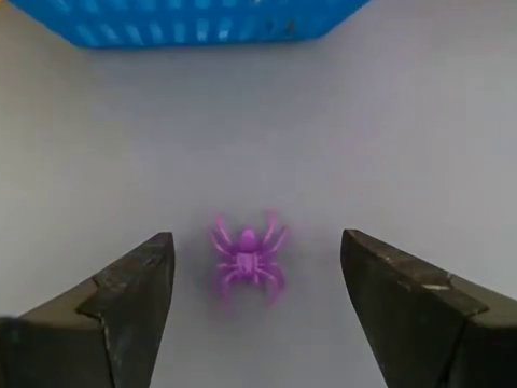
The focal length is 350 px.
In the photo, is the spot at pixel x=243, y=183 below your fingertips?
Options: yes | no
no
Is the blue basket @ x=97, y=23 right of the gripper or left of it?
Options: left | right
left
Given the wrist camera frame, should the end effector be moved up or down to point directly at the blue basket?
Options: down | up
up
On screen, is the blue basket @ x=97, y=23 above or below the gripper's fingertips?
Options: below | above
above
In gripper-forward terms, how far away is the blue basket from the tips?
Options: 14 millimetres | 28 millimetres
14 millimetres
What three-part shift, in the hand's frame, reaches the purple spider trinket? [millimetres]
left by 2 millimetres, down by 4 millimetres, back by 1 millimetre
